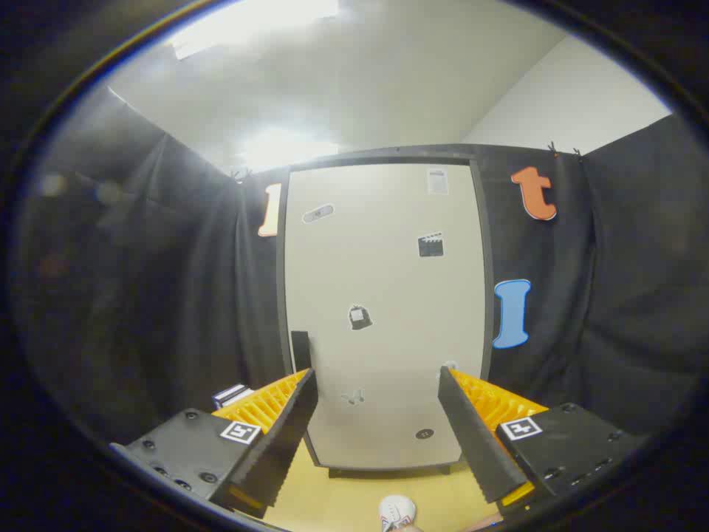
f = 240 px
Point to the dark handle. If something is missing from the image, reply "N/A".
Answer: 300,349
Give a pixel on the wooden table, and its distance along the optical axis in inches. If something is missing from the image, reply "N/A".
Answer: N/A
